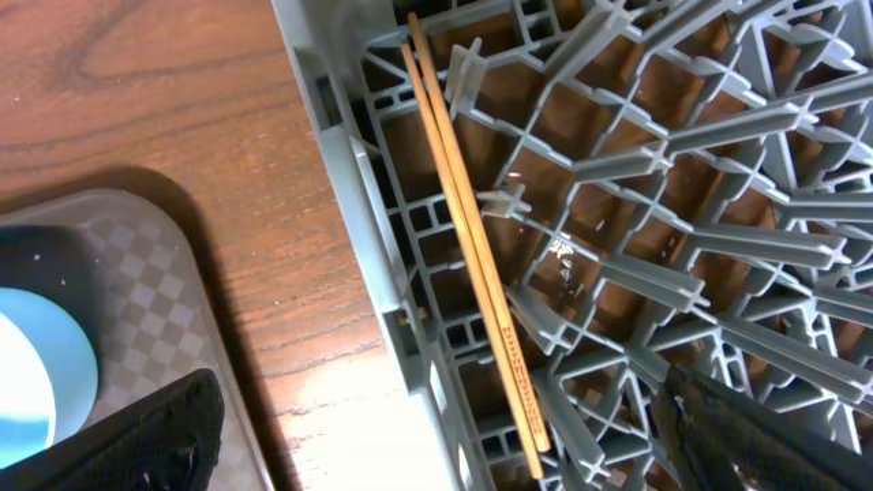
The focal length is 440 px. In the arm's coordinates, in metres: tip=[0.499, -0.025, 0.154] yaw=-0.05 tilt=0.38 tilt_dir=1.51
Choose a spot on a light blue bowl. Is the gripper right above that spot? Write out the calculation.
Light blue bowl: at (47, 353)
Going straight down, the gripper lands at: (432, 294)
Error right in the picture ≈ -0.192 m
Error up in the picture ≈ -0.029 m
Picture right, in the arm's axes = (cos(yaw), sin(yaw)) = (cos(-0.05), sin(-0.05)) = (0.999, -0.050)
Picture up, in the arm's axes = (-sin(yaw), cos(yaw)) = (0.050, 0.999)
Move = error right · picture right + error up · picture up = -0.192 · (0.999, -0.050) + (-0.029) · (0.050, 0.999) = (-0.193, -0.019) m
Goal = tip + move = (0.499, -0.025) + (-0.193, -0.019) = (0.306, -0.044) m
Distance to move = √((-0.193)² + (-0.019)²) = 0.194 m
Lined up (within 0.02 m)? 0.194 ≥ 0.02, so no
